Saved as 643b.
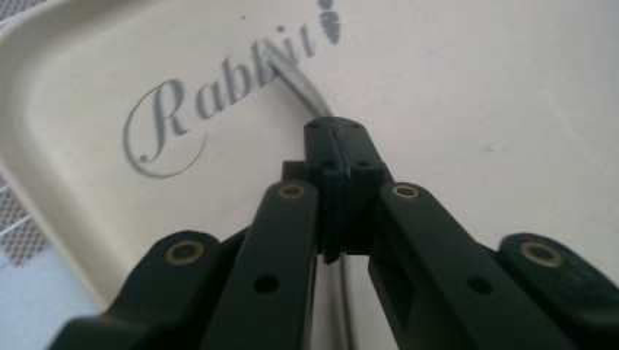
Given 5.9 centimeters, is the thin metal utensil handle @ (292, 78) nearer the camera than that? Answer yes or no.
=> No
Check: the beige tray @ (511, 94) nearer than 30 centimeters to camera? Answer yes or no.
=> Yes
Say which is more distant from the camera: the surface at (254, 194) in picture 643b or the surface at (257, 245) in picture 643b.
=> The surface at (254, 194) in picture 643b
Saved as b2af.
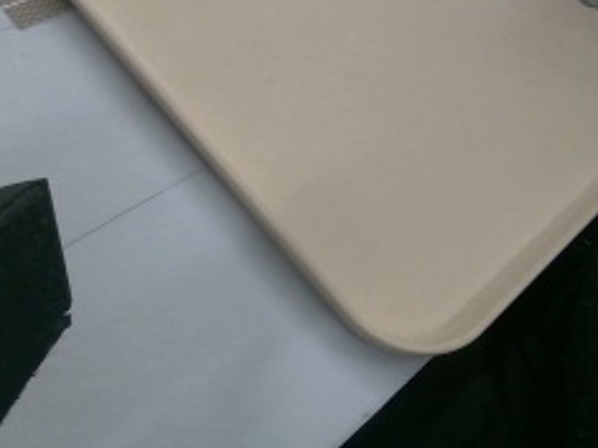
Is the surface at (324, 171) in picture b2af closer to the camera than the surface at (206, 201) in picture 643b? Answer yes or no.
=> No
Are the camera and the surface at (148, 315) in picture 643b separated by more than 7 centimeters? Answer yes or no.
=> No
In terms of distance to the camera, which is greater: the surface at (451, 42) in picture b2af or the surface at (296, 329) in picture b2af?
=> The surface at (451, 42) in picture b2af
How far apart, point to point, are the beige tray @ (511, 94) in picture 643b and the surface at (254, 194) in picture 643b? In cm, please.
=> 12.5 centimeters
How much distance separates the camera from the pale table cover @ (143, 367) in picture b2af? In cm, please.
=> 16.9 centimeters
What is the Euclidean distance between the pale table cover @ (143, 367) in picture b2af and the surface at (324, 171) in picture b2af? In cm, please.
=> 10.0 centimeters
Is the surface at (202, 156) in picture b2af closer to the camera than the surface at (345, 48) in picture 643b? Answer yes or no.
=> No
